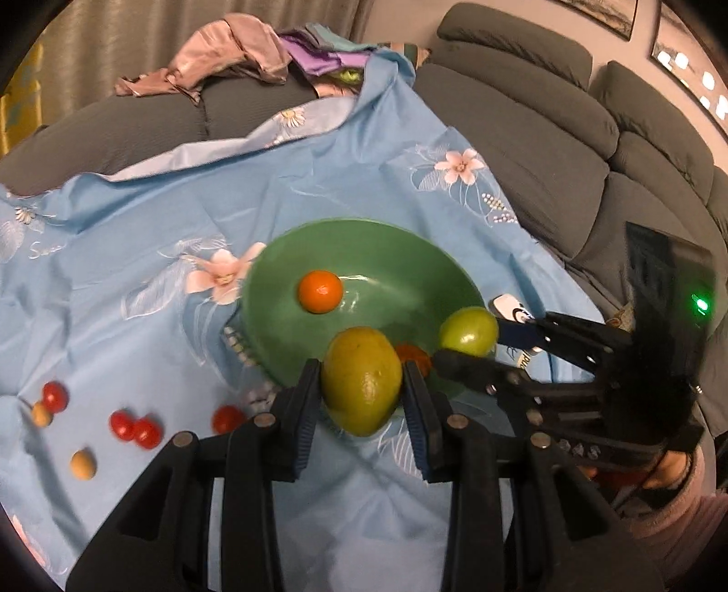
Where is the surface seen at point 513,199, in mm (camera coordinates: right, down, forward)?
(371, -246, 595)

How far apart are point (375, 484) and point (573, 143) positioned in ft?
3.04

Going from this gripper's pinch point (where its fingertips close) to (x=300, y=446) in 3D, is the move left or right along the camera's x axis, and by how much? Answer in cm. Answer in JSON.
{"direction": "left", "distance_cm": 1.8}

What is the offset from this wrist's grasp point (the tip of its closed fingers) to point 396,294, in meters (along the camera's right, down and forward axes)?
(0.036, -0.039, 0.197)

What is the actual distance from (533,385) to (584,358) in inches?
2.79

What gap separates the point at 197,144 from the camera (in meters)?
0.39

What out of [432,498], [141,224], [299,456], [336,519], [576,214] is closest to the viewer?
[299,456]

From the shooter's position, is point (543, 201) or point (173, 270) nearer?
point (173, 270)

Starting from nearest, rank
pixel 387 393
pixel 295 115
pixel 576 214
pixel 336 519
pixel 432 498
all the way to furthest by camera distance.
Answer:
pixel 387 393
pixel 336 519
pixel 432 498
pixel 295 115
pixel 576 214

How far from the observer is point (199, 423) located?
0.19 meters

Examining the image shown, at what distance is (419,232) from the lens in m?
0.44

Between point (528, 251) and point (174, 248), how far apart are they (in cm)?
60.3

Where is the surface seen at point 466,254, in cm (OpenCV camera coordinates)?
(16.9, -7.2, 44.3)

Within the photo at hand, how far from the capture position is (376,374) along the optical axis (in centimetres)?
9.9

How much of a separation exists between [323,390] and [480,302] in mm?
189

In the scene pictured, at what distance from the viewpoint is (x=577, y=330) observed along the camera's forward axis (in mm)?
154

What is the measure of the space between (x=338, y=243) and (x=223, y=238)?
0.15m

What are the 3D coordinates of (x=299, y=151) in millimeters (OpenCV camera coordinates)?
(-124, -277, 467)

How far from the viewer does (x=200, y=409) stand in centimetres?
19.9

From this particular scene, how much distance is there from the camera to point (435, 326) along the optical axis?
29.9 centimetres

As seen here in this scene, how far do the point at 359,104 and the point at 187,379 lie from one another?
597mm

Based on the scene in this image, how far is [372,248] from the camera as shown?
1.041 feet

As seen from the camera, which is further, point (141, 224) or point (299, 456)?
point (141, 224)

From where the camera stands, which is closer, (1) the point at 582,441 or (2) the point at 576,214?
(1) the point at 582,441

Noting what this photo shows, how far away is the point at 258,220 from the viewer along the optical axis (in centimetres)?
35.5

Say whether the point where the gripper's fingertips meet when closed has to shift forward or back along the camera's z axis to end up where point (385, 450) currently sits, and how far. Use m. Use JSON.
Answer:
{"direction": "forward", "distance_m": 0.080}

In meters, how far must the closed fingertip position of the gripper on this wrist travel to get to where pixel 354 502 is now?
0.11
